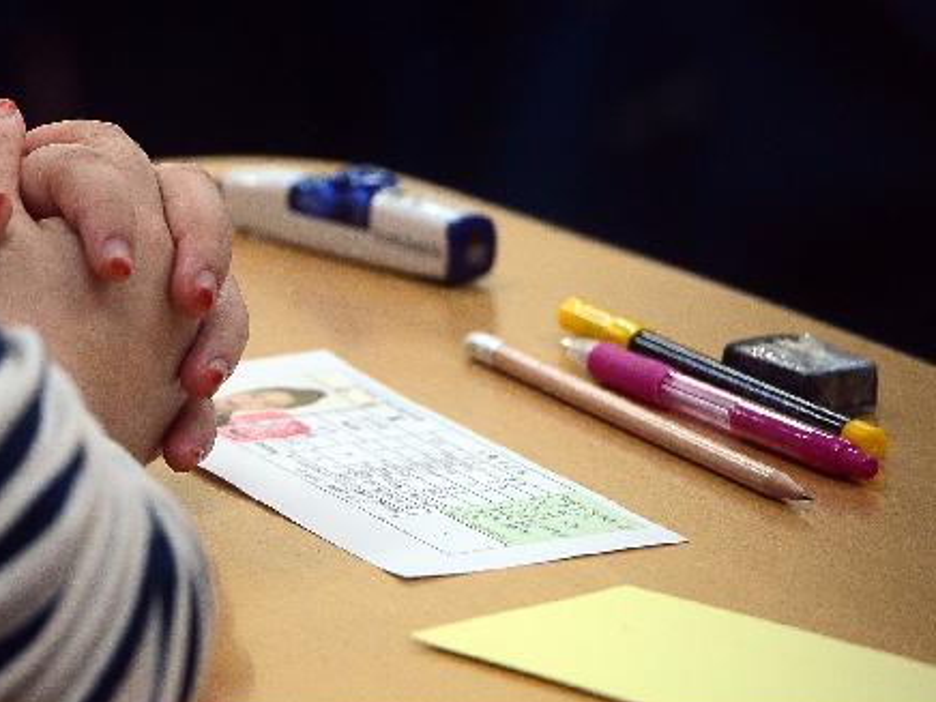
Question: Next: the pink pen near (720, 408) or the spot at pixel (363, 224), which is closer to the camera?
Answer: the pink pen near (720, 408)

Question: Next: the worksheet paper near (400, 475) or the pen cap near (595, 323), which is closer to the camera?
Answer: the worksheet paper

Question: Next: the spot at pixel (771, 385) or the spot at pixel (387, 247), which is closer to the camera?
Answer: the spot at pixel (771, 385)

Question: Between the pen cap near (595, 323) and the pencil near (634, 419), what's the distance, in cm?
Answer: 10.0 cm

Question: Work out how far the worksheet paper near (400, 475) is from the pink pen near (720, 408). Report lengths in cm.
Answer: 13.4 cm

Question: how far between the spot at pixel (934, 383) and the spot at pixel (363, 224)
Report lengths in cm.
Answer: 26.0 cm

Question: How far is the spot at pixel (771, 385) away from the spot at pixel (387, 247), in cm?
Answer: 22.7 cm

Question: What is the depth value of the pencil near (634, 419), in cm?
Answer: 97.9 cm

